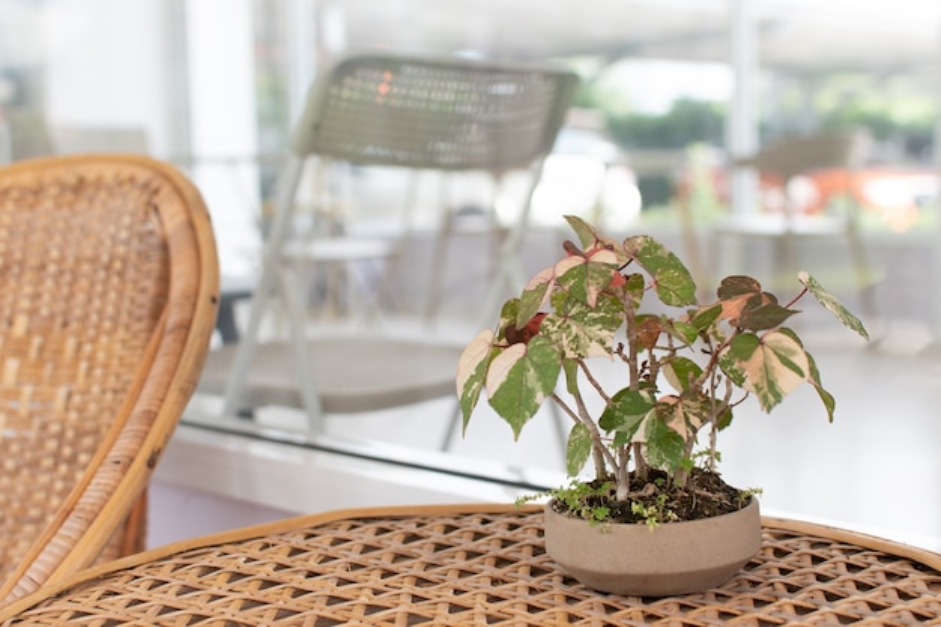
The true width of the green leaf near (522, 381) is 0.05 meters.
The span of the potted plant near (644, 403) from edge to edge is 0.28 meters.
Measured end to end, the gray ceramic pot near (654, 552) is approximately 0.17 meters.
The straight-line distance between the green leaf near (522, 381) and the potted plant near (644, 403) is 0.11 meters.
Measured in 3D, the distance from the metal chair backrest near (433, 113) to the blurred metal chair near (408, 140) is 0.07 meters.
